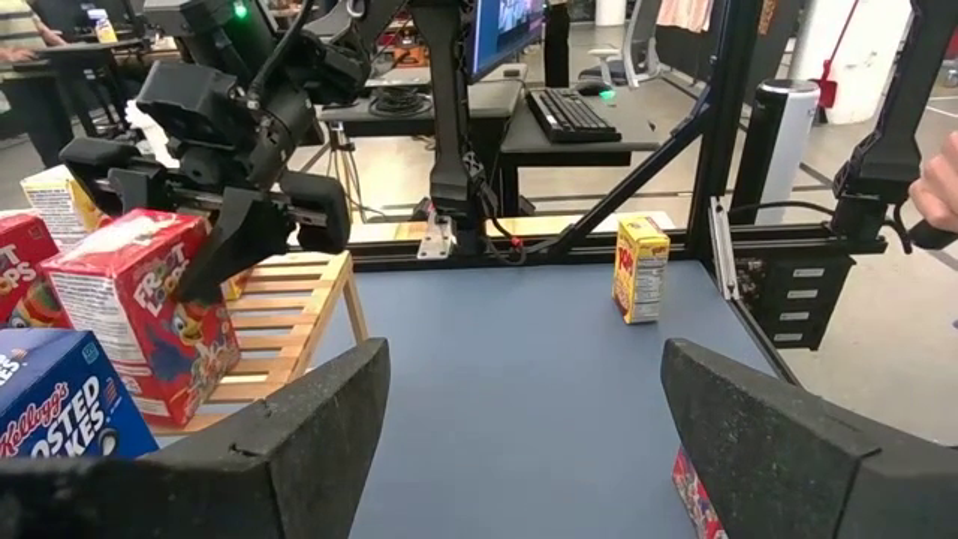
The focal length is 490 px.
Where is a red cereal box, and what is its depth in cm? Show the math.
Pixel: (168, 339)
Edge pixels: (112, 223), (206, 395)
Size in pixels = sqrt((206 - 112)^2 + (395 - 223)^2) = 196 px
Actual size: about 11.9 cm
Depth = focal length * actual size / size in pixels = 490 * 11.9 / 196 = 29.8 cm
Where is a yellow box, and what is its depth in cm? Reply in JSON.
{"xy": [62, 202], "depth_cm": 36.7}
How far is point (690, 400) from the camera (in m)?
0.094
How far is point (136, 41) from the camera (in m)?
3.588
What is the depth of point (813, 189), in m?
2.771
